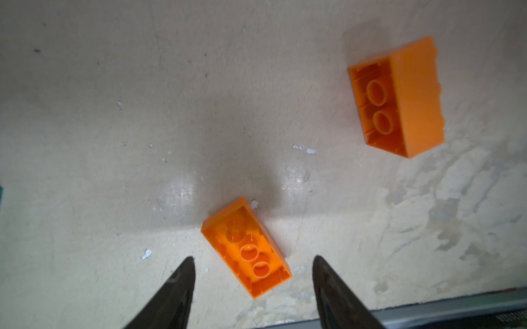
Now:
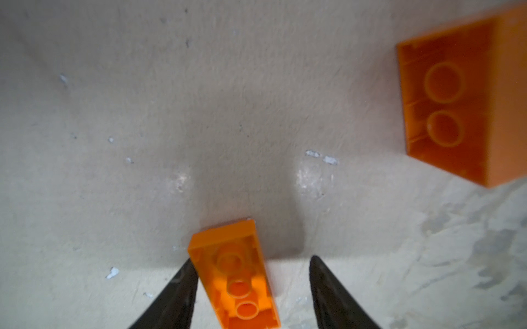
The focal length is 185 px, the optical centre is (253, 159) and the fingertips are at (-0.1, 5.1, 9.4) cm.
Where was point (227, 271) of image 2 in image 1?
[238, 242]
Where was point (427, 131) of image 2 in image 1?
[374, 125]
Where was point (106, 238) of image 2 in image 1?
[143, 224]
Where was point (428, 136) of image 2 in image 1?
[376, 129]
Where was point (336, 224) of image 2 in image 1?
[320, 202]
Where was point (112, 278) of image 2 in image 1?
[146, 259]
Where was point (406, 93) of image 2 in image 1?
[358, 100]
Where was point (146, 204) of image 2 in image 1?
[175, 194]
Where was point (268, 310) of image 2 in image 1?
[280, 267]
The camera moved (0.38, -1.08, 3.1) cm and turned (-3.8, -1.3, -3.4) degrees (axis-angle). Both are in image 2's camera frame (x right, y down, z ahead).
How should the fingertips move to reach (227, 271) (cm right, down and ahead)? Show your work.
In image 1: (238, 242)
Lens distortion: small
Corrected for the turn = (238, 242) rotated by (3.8, 1.3, 3.4) degrees = (238, 227)
Parallax in y = 227 − 271 = -44 px
Pixels from centre = 227 − 159 = 68 px
Depth = (focal length × move down − pixels from centre × move ahead) ÷ parallax = (185 × (-1.08) − 68 × 3.1) ÷ (-44) = (-199.8 − 210.8) ÷ (-44) = -410.6 ÷ (-44) = 9.3 cm
Right of the camera ≈ -1.3 cm
Down from the camera ≈ 5.4 cm
Offset = (right, down, depth) − fingertips = (-1.3, 5.4, 9.3) − (-0.1, 5.1, 9.4) = (-1.2, 0.3, -0.1) cm
Is that point where the fingertips would close? yes
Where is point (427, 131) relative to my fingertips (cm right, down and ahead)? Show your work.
In image 1: (374, 125)
Lens distortion: small
Corrected for the turn = (374, 125) rotated by (3.8, 1.3, 3.4) degrees = (384, 119)
Parallax in x = 384 − 427 = -43 px
Pixels from centre = 384 − 253 = 131 px
Depth = (focal length × move right − pixels from centre × move ahead) ÷ parallax = (185 × 0.38 − 131 × 3.1) ÷ (-43) = (70.3 − 406.1) ÷ (-43) = -335.8 ÷ (-43) = 7.8 cm
Right of the camera = (x − centre x) × depth ÷ focal length = (427 − 253) × 7.8 ÷ 185 = 7.3 cm
Down from the camera = (y − centre y) × depth ÷ focal length = (131 − 159) × 7.8 ÷ 185 = -1.2 cm
Offset = (right, down, depth) − fingertips = (7.3, -1.2, 7.8) − (-0.1, 5.1, 9.4) = (7.4, -6.3, -1.6) cm
Is that point where the fingertips would close? no
